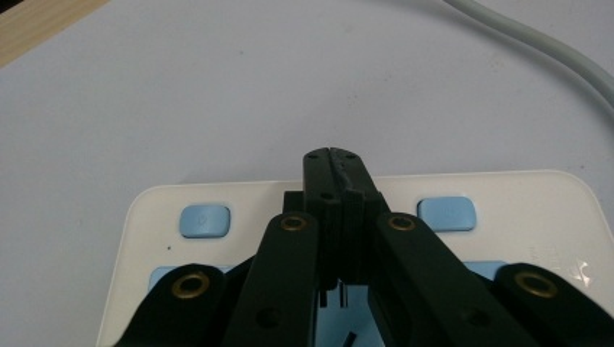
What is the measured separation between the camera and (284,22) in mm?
194

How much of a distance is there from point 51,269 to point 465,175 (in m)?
0.18

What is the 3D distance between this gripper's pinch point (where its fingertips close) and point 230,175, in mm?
63

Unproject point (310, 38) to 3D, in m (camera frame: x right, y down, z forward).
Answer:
(0.002, -0.081, 0.186)

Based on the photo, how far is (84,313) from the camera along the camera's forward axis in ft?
0.44

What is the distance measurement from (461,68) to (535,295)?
142 millimetres

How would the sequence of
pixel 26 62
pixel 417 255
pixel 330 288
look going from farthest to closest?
pixel 26 62
pixel 330 288
pixel 417 255

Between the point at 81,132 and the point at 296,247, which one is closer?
the point at 296,247

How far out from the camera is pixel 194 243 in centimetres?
11.1

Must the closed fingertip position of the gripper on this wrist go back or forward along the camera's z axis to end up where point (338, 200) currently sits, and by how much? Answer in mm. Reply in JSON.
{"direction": "back", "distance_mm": 31}

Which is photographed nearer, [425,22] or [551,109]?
[551,109]

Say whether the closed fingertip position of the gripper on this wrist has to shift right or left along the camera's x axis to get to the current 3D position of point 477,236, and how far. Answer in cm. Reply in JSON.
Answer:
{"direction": "right", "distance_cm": 4.6}

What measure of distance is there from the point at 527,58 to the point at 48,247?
0.848 feet

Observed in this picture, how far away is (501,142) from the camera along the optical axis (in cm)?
14.8

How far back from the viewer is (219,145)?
161 mm

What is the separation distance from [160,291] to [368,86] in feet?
0.47

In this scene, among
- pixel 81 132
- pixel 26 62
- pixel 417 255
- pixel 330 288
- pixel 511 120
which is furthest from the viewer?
pixel 26 62

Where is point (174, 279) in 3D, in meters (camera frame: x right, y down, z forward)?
(-0.025, 0.020, 0.060)

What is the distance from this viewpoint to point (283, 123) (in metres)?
0.16

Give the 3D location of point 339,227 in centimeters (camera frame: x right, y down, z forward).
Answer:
(0.8, 1.4, 8.0)

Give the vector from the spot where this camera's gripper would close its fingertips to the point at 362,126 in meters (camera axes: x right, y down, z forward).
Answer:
(0.018, -0.026, 0.046)

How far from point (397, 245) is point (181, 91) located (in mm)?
156

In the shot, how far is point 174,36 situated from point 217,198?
13.5 centimetres

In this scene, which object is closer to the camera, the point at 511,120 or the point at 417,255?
the point at 417,255

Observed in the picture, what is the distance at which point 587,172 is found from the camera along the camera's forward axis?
0.452ft

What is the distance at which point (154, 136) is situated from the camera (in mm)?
167

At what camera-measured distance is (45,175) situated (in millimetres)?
164
